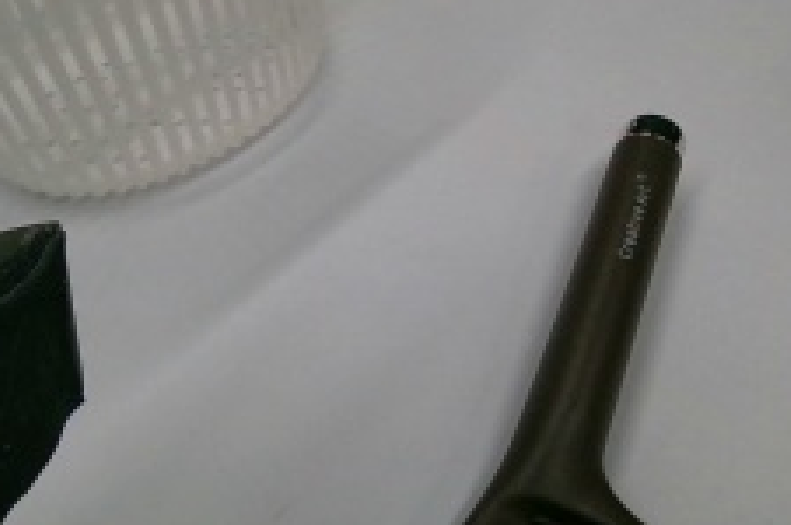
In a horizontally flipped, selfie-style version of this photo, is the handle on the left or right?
left
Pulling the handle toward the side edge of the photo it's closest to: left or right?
right
